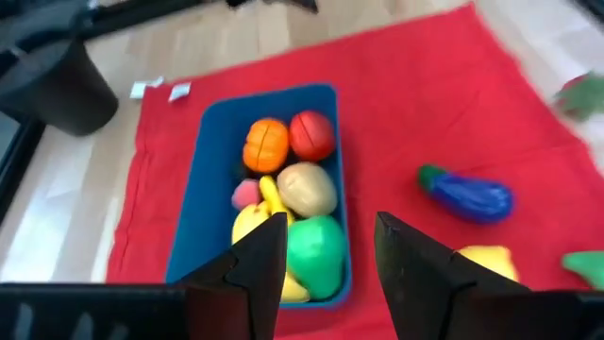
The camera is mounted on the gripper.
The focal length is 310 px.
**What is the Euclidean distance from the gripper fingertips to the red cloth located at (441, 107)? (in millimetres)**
252 mm.

